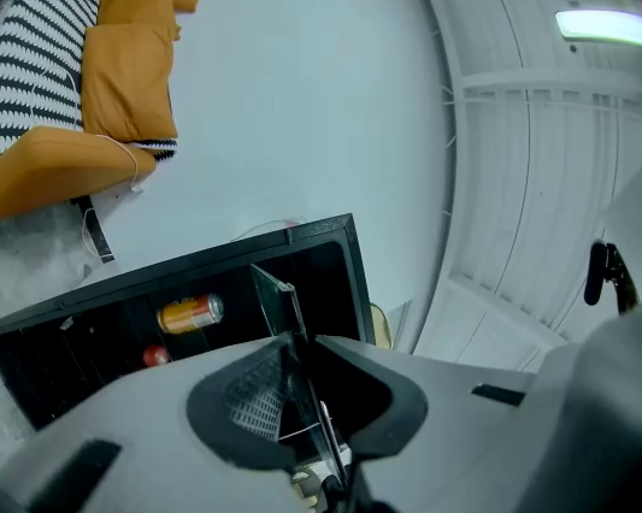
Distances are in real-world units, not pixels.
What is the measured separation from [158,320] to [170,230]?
0.68 m

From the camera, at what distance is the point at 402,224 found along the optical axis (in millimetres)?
1402

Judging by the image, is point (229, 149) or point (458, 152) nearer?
point (229, 149)

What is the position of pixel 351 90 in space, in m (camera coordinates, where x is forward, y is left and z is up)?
(0.836, -0.201, 0.968)

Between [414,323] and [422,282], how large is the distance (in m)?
0.78

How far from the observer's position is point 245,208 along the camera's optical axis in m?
0.84

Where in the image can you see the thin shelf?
[276, 304]

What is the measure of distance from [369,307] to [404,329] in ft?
8.29

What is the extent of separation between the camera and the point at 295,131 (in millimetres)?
810

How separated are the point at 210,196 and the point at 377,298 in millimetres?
1519

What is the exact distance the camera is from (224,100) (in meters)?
0.60

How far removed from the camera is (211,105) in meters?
0.59

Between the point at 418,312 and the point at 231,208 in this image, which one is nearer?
the point at 231,208

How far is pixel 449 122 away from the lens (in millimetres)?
1252

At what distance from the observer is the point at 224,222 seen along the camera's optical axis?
32.25 inches

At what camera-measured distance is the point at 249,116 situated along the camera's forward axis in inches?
27.03

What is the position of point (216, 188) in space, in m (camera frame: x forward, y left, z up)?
(0.746, 0.496, 0.326)

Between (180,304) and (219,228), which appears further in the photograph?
(219,228)
